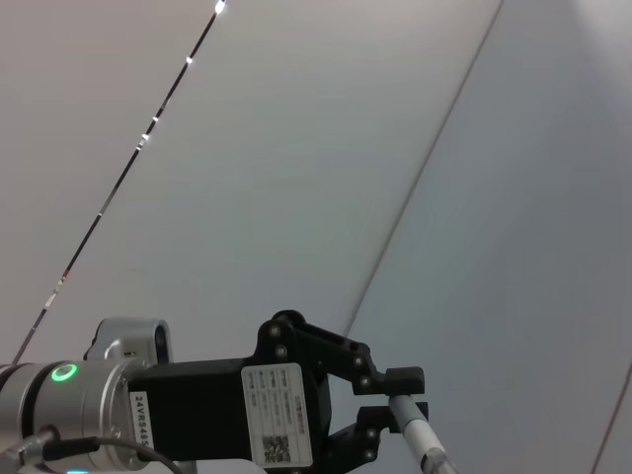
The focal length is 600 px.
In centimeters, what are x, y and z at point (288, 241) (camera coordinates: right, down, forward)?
(-4.5, 0.4, 79.5)

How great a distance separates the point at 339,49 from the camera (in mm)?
828

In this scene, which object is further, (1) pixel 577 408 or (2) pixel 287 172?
(2) pixel 287 172

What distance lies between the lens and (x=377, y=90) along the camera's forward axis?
2.785 feet

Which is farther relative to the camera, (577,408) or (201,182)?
(201,182)

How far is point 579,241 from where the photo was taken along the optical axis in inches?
22.75

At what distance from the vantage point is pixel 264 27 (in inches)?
31.09

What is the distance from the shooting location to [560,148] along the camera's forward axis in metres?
0.657

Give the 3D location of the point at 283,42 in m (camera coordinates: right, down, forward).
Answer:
(-0.051, -0.260, 0.799)

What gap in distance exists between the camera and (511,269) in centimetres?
63.0

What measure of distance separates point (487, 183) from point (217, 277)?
35.4 centimetres

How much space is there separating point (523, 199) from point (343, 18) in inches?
14.43

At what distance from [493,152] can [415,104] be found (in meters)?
0.172

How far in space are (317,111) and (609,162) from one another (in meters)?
0.376

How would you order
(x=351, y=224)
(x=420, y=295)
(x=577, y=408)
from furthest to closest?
(x=351, y=224), (x=420, y=295), (x=577, y=408)

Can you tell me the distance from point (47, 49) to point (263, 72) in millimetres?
255

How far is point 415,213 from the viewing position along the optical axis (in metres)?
0.818

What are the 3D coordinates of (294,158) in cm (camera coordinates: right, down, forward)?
(-3.7, -10.7, 80.1)

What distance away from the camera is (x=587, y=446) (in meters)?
0.485

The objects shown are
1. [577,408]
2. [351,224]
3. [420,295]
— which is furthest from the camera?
[351,224]

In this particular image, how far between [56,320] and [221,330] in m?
0.190

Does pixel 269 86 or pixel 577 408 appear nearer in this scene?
pixel 577 408

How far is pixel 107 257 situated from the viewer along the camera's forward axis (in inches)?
28.03
